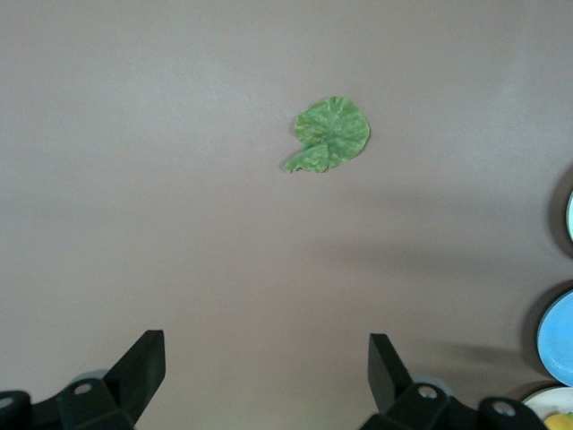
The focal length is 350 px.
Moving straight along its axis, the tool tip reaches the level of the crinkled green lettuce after 16.0 in.
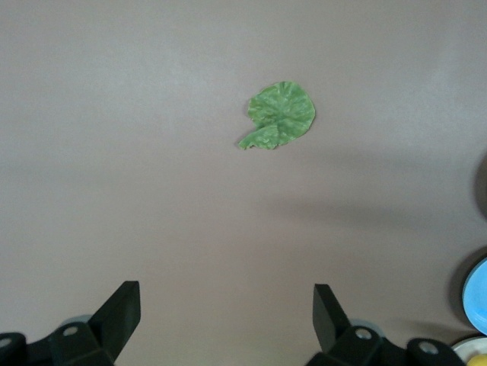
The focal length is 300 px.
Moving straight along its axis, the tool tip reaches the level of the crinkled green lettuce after 14.8 in.
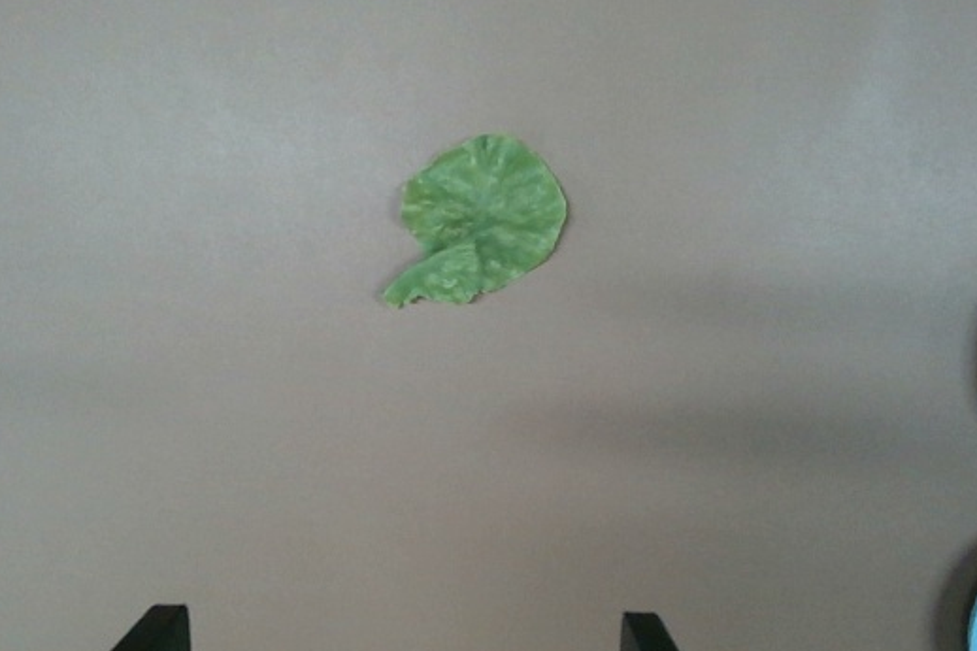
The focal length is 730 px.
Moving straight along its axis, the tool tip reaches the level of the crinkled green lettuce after 14.8 in.
